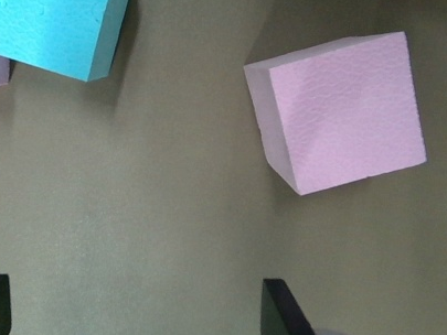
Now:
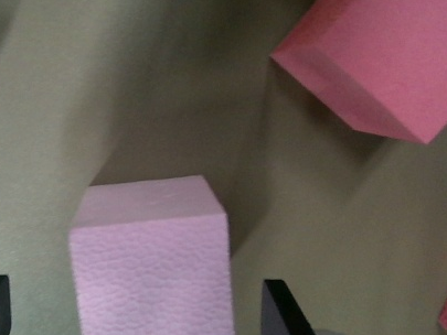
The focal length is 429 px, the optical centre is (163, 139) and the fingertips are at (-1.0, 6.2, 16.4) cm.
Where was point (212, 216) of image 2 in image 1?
[393, 34]
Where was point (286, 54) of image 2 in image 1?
out of view
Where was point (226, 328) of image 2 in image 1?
[415, 135]
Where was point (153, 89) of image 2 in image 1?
out of view
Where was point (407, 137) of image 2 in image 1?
out of view
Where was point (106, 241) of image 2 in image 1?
[303, 73]
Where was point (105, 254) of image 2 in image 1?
[303, 84]
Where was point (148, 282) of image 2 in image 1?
[342, 104]
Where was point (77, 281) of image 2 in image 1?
[282, 112]
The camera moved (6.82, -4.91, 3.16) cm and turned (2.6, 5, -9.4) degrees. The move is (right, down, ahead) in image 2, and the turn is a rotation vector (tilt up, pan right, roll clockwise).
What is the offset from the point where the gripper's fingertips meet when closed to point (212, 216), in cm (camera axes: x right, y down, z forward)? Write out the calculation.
Same point in image 1: (393, 34)
Lens distortion: small
Without the rotation = (393, 34) rotated by (-2.6, -5, 9.4) degrees = (357, 92)
Disparity in x = 357 - 212 = 145 px
Pixels from centre = 357 - 163 = 194 px
Depth = (focal length · move right - pixels from centre · move ahead) / disparity = (429 · 6.82 - 194 · 3.16) / 145 = (2925.78 - 613.04) / 145 = 2312.74 / 145 = 15.9 cm
Right of the camera = (x - centre x) · depth / focal length = (212 - 163) · 15.9 / 429 = 1.8 cm
Down from the camera = (y - centre y) · depth / focal length = (216 - 139) · 15.9 / 429 = 2.9 cm
Offset = (right, down, depth) - fingertips = (1.8, 2.9, 15.9) - (-1.0, 6.2, 16.4) = (2.8, -3.3, -0.5) cm
If I closed now, would that point be between the fingertips? no
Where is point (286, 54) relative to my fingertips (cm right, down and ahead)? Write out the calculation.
Same point in image 1: out of view, so can't triangulate
Depth ≈ 19.0 cm
Right of the camera = (x - centre x) · depth / focal length = (286 - 163) · 19.0 / 429 = 5.4 cm
Down from the camera = (y - centre y) · depth / focal length = (54 - 139) · 19.0 / 429 = -3.8 cm
Offset = (right, down, depth) - fingertips = (5.4, -3.8, 19.0) - (-1.0, 6.2, 16.4) = (6.4, -10.0, 2.6) cm
If I closed now, would that point be between the fingertips? no
